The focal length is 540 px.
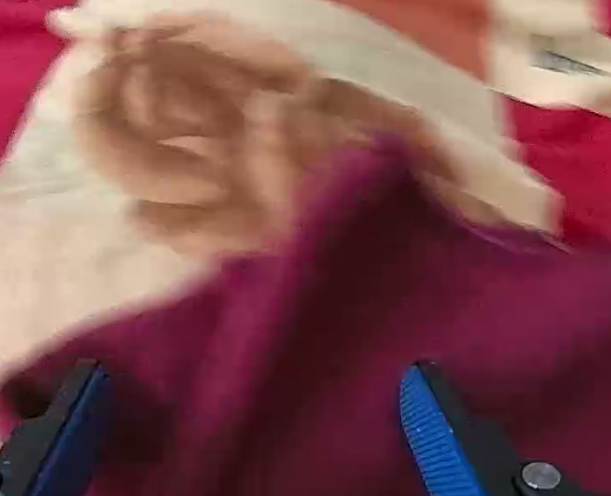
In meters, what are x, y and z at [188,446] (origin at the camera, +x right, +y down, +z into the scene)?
(-0.027, 0.047, 0.117)

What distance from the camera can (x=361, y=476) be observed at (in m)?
0.12

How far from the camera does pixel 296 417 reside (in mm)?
126

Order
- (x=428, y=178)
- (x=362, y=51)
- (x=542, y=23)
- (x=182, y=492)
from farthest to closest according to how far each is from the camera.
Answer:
(x=542, y=23), (x=362, y=51), (x=428, y=178), (x=182, y=492)

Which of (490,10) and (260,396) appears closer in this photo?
(260,396)

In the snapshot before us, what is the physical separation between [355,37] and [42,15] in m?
0.17

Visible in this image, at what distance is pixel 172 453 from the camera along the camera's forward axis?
0.388 feet

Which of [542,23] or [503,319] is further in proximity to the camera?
[542,23]

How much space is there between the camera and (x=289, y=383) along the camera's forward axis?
12.7cm

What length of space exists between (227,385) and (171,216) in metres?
0.08

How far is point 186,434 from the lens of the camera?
0.12 meters

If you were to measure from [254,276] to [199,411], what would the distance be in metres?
0.04

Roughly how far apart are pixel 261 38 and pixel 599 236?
0.632 ft

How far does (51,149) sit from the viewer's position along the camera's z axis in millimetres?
193

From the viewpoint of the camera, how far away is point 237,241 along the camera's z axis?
0.18 metres

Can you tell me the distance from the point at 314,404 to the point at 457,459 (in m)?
0.05

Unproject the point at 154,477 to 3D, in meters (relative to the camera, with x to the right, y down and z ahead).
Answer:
(-0.035, 0.056, 0.116)

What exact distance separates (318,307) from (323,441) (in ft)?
0.11

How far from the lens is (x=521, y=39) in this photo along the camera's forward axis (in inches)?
13.02

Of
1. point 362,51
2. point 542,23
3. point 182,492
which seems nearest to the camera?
point 182,492

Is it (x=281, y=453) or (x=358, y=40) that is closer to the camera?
(x=281, y=453)

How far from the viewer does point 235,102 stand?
8.42 inches

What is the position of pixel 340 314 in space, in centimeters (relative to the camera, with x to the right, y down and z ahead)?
(0.9, 1.7, 13.8)
